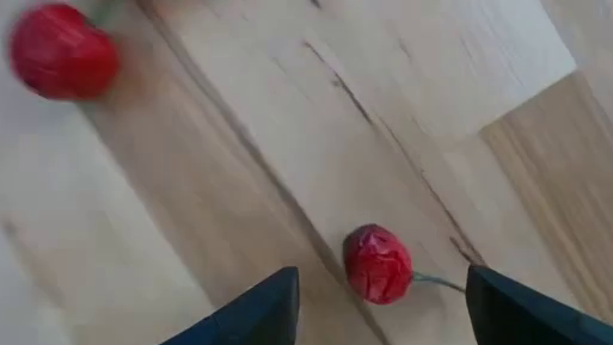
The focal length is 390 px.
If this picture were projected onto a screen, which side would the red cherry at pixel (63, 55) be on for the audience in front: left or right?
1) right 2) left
2)
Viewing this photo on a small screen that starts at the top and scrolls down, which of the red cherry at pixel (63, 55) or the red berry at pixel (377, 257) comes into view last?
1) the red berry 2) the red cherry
1)
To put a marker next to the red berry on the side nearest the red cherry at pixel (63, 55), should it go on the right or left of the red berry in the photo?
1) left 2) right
1)
